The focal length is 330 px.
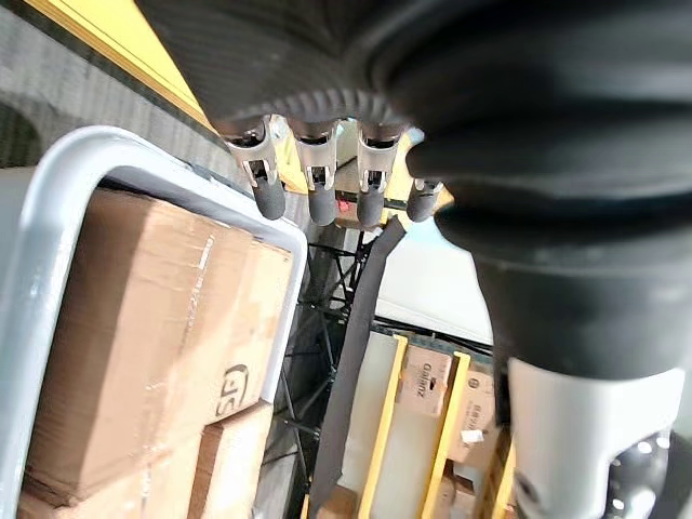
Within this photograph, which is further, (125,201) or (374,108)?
(125,201)

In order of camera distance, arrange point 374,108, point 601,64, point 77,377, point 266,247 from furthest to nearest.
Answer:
point 266,247, point 77,377, point 374,108, point 601,64

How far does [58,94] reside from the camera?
55.4 centimetres

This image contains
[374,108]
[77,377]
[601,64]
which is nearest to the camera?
[601,64]

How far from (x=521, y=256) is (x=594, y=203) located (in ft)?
0.042

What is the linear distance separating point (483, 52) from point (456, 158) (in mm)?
16

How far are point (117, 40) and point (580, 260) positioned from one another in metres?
0.629

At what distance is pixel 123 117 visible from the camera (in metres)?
0.669

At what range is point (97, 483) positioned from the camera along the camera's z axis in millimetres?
252

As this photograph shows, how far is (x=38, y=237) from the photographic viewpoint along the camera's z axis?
0.628 feet

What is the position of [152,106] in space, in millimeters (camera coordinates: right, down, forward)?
(-452, -364, 720)

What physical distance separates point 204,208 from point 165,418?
0.212 m

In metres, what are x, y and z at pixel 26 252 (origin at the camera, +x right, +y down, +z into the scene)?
(-0.194, -0.011, 0.189)

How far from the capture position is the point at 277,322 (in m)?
0.508

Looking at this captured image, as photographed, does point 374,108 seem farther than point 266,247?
No

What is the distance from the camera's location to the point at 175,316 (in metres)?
0.286

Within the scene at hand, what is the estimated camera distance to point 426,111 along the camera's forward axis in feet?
0.204

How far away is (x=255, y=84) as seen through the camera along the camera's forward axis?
0.262 ft

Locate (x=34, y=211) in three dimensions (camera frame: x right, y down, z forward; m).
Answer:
(-0.190, -0.035, 0.189)

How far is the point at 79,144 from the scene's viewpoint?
0.204m

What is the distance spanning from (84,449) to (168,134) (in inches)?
29.40

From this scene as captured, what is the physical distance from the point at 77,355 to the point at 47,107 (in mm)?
559

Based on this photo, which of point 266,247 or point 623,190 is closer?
point 623,190
